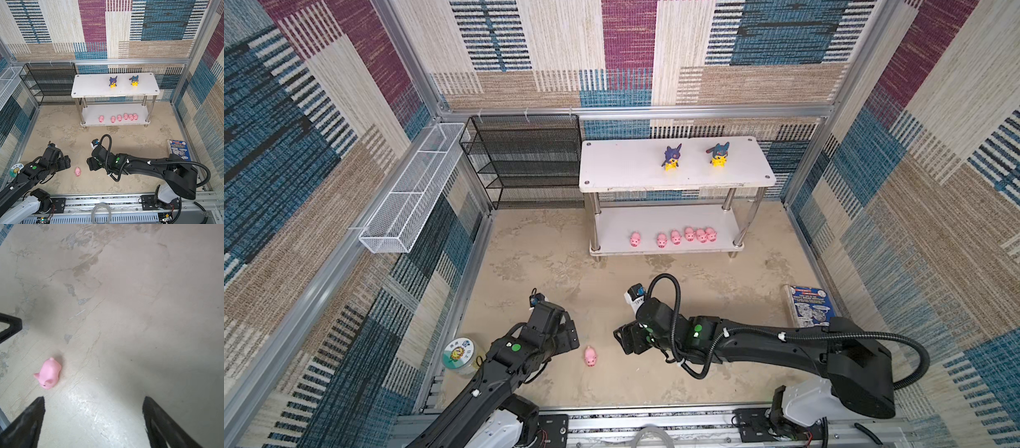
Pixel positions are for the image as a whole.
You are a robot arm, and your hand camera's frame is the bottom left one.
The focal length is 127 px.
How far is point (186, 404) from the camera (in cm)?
15.4
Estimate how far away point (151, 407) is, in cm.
8.3
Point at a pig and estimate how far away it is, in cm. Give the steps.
Pixel: (48, 373)
Edges: (41, 367), (57, 381)
Size in pixels = √((57 − 41)² + (381 − 367)²) = 21 px
Real size ≈ 3.3 cm
Depth = focal length × real size ÷ size in pixels = 127 × 3.3 ÷ 21 = 20.0 cm
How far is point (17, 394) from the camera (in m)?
0.23
